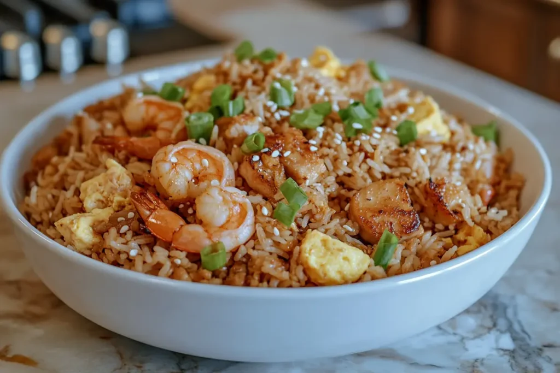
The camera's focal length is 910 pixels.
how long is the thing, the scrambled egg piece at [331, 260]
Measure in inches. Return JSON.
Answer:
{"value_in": 1.1}
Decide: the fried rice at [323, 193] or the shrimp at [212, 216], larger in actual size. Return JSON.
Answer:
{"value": "fried rice"}
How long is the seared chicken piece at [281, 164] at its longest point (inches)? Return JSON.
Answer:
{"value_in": 1.4}
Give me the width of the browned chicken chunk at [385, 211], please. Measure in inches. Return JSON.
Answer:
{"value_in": 1.2}
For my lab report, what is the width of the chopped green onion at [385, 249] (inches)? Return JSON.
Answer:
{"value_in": 0.3}
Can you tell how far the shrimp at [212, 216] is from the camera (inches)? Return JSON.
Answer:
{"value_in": 15.1}
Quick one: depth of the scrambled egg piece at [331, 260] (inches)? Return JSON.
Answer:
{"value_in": 14.8}
